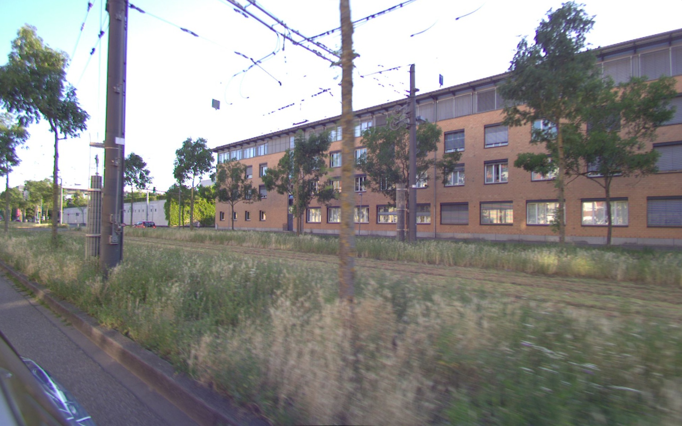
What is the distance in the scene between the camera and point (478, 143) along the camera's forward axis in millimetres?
31823

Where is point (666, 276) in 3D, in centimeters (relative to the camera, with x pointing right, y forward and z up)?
(770, 824, -147)

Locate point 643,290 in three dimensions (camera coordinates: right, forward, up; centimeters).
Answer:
(664, 765, -164)

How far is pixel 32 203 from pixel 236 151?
50.6 meters

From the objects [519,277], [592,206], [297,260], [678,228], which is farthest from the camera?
[592,206]

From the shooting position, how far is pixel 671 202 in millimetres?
23497

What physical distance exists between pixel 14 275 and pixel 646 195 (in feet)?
109

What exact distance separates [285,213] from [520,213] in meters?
29.7

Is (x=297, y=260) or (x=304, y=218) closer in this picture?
(x=297, y=260)

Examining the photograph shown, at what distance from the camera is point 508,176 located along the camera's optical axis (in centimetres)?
3004

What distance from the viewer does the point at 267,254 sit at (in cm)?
1625

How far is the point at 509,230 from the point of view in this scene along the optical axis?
97.9 ft

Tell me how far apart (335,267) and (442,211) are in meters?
25.0

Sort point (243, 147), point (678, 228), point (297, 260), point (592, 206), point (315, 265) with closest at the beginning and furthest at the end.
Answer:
point (315, 265), point (297, 260), point (678, 228), point (592, 206), point (243, 147)

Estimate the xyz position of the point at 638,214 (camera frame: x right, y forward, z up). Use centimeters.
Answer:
(2086, 2438, -19)

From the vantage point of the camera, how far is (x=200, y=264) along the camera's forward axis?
8.51m

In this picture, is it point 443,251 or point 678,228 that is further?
point 678,228

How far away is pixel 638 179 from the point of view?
80.2 ft

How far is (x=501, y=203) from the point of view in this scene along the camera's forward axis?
30372 millimetres

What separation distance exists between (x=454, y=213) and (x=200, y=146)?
23.3 m

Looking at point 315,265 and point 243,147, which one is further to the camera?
point 243,147

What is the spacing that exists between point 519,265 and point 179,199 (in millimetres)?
56441

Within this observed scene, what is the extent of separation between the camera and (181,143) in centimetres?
2892
